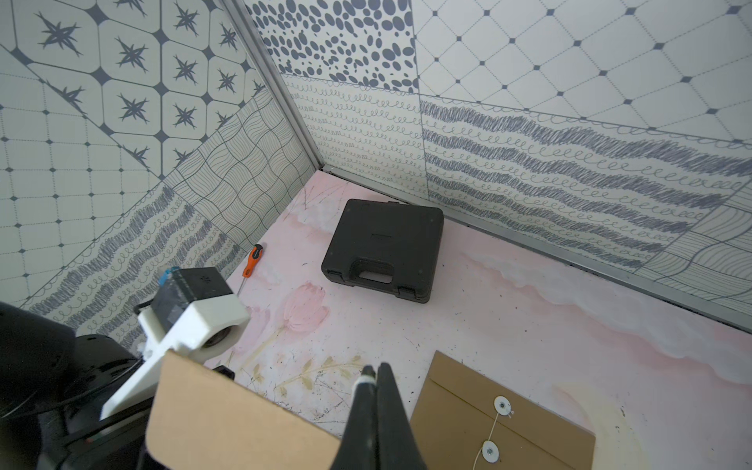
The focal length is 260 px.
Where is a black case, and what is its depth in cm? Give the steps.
Position in the image: (383, 248)
Edge pixels: (333, 236), (437, 257)
Size in pixels = √((437 − 333)² + (257 − 236)²) = 106 px
Real size ≈ 23.2 cm
Distance = focal length × real size / size in pixels = 260 × 23.2 / 106 = 56.9 cm
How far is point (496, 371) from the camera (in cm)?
44.5
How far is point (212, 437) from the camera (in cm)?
12.6
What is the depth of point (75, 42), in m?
0.392
